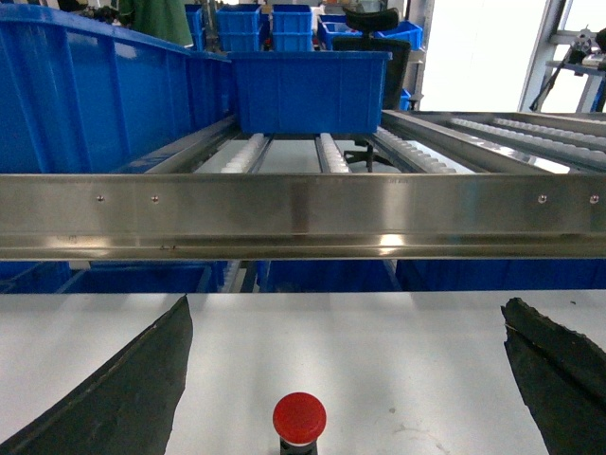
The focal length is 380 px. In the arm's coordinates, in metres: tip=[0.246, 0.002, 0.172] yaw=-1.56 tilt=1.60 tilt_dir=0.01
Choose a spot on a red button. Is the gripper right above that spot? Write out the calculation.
Red button: pixel (300, 417)
Going straight down, the gripper lands: below the image
Error right in the image: about -0.018 m
Error up in the image: about 0.096 m
Image right, in the arm's axes = (cos(yaw), sin(yaw)) = (cos(-1.56), sin(-1.56)) = (0.011, -1.000)
Image up, in the arm's axes = (-sin(yaw), cos(yaw)) = (1.000, 0.011)
Move = error right * image right + error up * image up = -0.018 * (0.011, -1.000) + 0.096 * (1.000, 0.011) = (0.096, 0.019) m
New position = tip + move = (0.246, 0.002) + (0.096, 0.019) = (0.342, 0.021) m
Distance to move = sqrt(0.096^2 + 0.019^2) = 0.098 m
Lined up (within 0.02 m)? 0.098 >= 0.02, so no
